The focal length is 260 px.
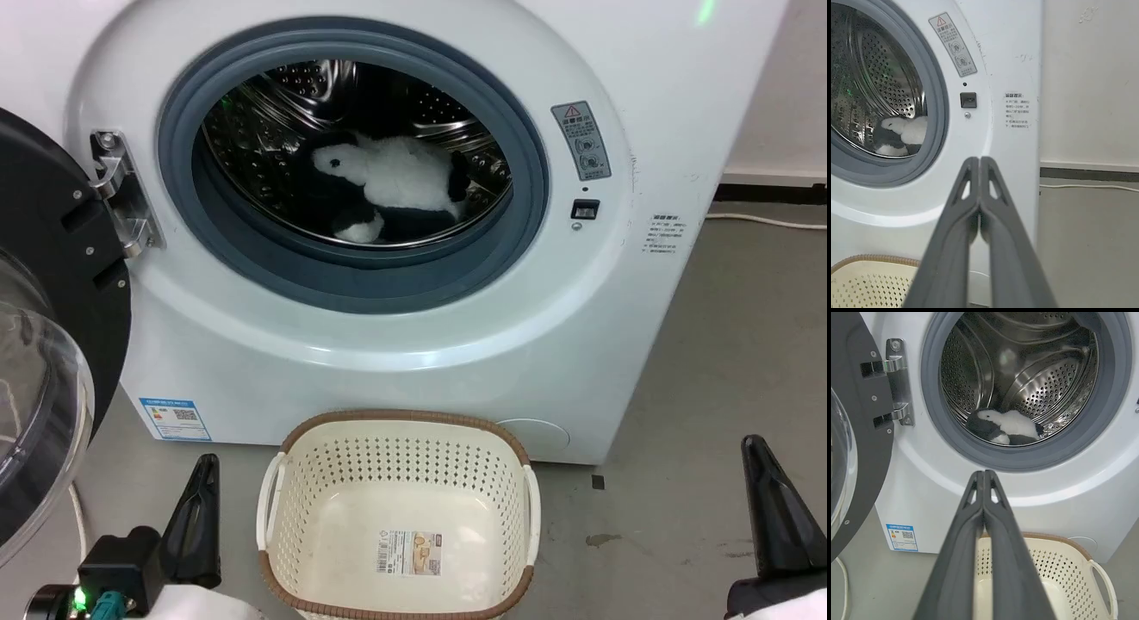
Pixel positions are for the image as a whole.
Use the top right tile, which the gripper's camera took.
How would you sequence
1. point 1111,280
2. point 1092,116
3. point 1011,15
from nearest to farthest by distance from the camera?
point 1011,15 < point 1111,280 < point 1092,116

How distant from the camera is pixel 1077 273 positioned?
2.100 feet

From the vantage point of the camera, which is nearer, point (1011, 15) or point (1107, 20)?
point (1011, 15)

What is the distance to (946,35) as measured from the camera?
13.92 inches

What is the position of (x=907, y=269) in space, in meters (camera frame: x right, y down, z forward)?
(-0.153, 0.229, 0.507)

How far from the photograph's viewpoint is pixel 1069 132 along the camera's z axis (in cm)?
87.3

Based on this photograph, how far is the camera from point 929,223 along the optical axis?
0.466 m

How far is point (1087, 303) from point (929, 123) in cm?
52.4

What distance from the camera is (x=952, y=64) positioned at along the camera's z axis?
0.367 meters

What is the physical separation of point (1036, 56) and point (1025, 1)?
0.195 ft

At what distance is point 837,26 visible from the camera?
45.6 cm

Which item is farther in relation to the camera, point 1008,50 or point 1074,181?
point 1074,181

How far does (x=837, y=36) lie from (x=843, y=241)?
0.405 metres

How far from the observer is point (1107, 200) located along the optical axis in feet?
2.759

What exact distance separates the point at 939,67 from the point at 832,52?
25.0 centimetres

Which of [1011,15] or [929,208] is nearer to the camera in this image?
[1011,15]

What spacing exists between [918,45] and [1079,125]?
631 mm

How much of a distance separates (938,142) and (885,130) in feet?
0.587

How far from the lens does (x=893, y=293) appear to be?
1.730ft

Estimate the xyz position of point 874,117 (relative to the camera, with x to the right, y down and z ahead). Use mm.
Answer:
(-225, -77, 540)

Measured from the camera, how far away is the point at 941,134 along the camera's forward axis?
0.414 meters

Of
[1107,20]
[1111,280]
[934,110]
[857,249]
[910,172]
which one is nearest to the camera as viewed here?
[934,110]

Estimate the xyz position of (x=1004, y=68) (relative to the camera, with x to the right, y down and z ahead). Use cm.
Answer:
(2.6, -10.7, 33.7)
